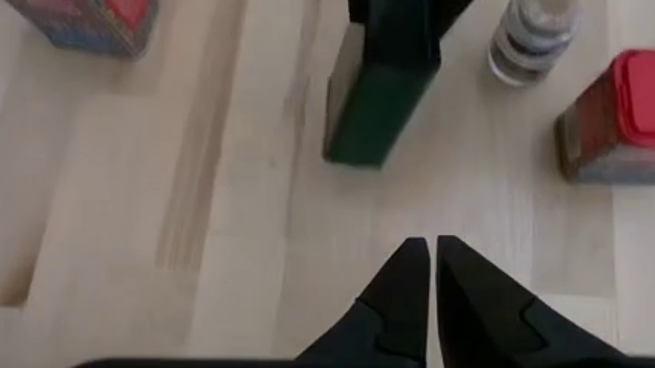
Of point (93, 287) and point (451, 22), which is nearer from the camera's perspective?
point (451, 22)

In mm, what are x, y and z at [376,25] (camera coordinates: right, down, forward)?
(19, -62, 190)

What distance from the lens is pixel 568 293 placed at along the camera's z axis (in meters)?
0.266

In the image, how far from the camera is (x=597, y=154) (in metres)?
0.233

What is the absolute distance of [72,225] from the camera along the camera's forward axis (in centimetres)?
30.2

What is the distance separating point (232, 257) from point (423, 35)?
0.547 feet

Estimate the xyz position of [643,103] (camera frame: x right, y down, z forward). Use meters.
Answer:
(0.140, -0.036, 0.203)

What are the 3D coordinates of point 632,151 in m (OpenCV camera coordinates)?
(0.142, -0.015, 0.216)

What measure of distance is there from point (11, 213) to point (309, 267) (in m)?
0.176

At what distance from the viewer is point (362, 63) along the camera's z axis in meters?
0.188

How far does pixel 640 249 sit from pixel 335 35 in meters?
0.223

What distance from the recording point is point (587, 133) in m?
0.242

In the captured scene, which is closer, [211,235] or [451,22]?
[451,22]

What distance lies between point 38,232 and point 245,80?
0.147m

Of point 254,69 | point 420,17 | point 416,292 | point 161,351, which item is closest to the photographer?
point 416,292

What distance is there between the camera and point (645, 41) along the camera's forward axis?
29.3 centimetres

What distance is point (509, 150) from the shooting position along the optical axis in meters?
0.287

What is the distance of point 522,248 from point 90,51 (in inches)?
11.43

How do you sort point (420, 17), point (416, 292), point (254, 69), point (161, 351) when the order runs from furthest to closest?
1. point (254, 69)
2. point (161, 351)
3. point (420, 17)
4. point (416, 292)

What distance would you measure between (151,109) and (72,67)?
0.060 metres

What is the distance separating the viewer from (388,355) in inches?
2.31

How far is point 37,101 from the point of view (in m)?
0.322

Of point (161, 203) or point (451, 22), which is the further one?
point (161, 203)
